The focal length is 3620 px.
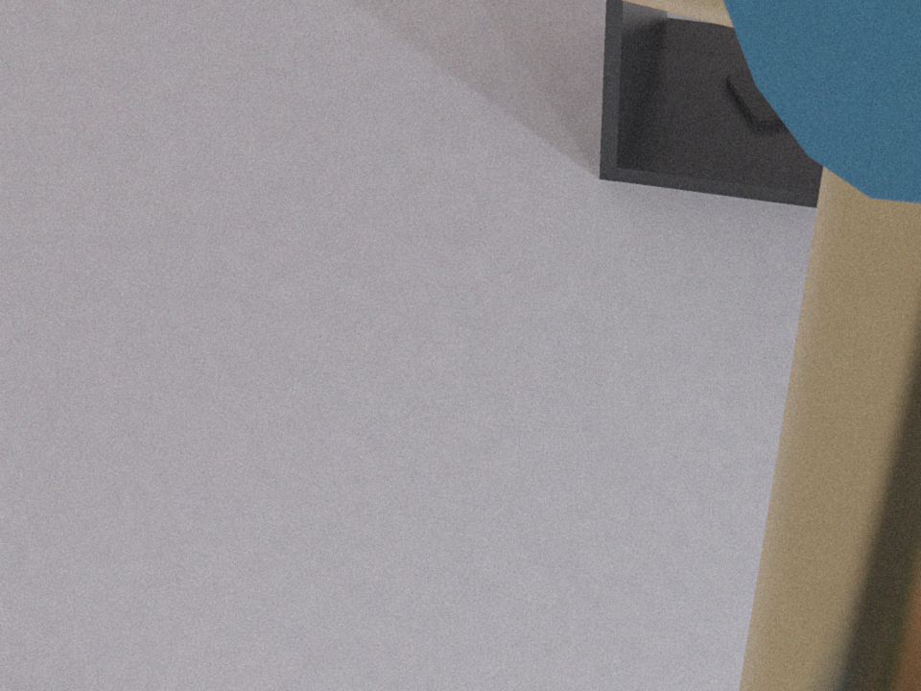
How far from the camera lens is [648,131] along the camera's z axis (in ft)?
9.580

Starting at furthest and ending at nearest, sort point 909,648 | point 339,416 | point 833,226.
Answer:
point 339,416
point 909,648
point 833,226

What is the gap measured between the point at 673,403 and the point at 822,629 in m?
1.753

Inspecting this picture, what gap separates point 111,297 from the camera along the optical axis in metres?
2.756

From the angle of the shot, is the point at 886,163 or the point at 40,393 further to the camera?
the point at 40,393

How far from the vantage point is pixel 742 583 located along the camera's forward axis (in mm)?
2499

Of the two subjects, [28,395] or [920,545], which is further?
[28,395]

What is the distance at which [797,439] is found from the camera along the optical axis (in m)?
0.888

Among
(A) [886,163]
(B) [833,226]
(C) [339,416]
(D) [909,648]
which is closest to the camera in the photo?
(A) [886,163]

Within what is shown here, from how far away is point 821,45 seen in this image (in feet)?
2.604

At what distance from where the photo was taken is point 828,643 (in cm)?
90.9

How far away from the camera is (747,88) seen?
9.702ft

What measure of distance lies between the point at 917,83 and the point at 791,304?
199.2 cm

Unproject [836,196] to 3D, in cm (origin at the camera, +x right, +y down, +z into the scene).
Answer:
(8.7, -3.5, 83.9)

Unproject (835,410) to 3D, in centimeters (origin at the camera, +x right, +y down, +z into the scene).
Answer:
(9.0, 1.6, 86.7)

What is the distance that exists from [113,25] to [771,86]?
2291 millimetres

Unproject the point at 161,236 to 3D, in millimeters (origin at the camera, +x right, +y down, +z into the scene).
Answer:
(-233, -85, 2821)

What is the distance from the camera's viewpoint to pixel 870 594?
89.3 cm

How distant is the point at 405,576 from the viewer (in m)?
2.502

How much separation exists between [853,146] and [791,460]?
0.395 ft

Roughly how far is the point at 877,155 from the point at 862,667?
0.556 feet

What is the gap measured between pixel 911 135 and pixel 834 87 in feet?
0.081

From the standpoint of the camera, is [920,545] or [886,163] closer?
[886,163]
